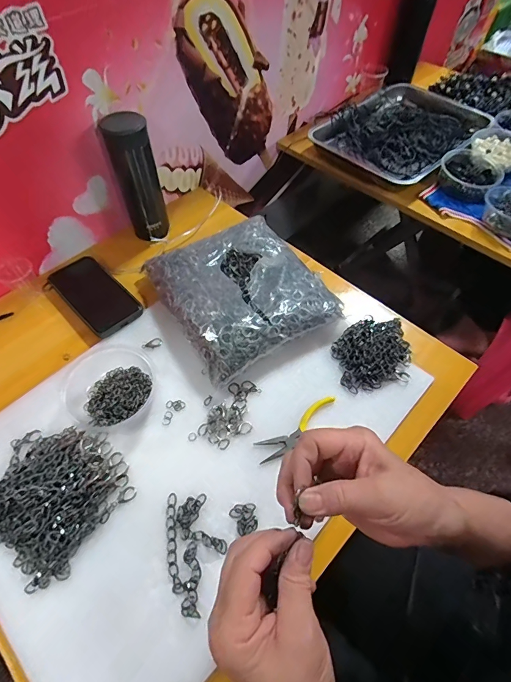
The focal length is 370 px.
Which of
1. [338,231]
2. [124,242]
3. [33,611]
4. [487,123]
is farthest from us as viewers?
[338,231]

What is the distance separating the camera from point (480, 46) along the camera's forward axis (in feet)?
3.954

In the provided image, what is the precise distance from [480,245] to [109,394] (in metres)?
0.663

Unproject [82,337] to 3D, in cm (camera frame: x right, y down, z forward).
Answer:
(-26.4, -0.5, 56.0)

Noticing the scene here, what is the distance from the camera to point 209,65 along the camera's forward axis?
2.052 ft

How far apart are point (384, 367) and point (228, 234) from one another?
0.332 metres

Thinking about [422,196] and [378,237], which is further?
[378,237]

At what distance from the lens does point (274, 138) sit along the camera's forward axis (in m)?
0.835

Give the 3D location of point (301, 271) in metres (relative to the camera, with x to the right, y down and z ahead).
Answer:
(0.071, -0.107, 0.568)

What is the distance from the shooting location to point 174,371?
51.3cm

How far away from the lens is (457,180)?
0.683 meters

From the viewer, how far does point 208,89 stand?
650mm

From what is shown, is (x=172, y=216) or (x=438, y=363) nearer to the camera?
(x=438, y=363)

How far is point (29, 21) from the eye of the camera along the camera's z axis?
43.4 cm

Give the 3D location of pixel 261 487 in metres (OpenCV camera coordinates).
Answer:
(0.007, 0.171, 0.429)

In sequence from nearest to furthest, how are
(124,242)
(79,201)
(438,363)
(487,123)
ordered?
(438,363)
(79,201)
(124,242)
(487,123)

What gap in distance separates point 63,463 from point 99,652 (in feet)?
0.610

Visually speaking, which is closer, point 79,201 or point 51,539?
point 51,539

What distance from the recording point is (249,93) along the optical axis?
2.345 ft

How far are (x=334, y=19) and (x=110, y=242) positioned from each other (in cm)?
64.2

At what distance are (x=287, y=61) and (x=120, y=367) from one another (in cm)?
68.1

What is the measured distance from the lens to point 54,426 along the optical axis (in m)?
0.467

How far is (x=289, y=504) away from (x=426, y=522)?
9.9cm
